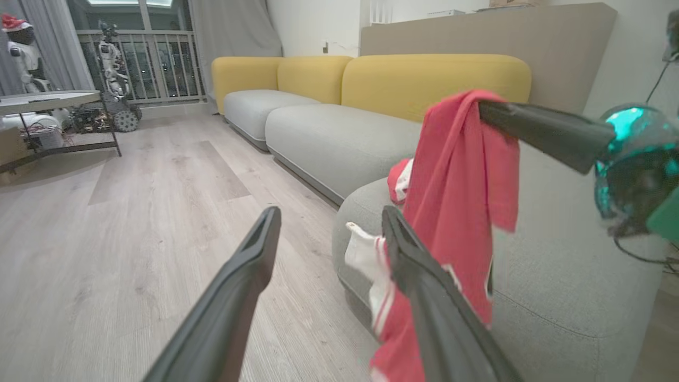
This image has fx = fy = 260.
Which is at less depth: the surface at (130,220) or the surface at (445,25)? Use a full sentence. Comparing the surface at (130,220) and the surface at (445,25), the smaller distance from the camera belongs to the surface at (130,220).
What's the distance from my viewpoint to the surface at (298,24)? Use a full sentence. The camera is separated from the surface at (298,24) by 2.93 metres.
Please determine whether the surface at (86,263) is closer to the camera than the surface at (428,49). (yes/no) Yes.
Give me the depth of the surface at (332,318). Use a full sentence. The distance from the camera to the surface at (332,318) is 0.71 metres.
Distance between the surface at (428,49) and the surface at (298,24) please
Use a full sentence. As the crow flies, the surface at (428,49) to the surface at (298,24) is 1.93 metres.
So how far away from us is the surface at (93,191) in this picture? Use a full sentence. The distance between the camera and the surface at (93,191) comes out to 1.38 metres.
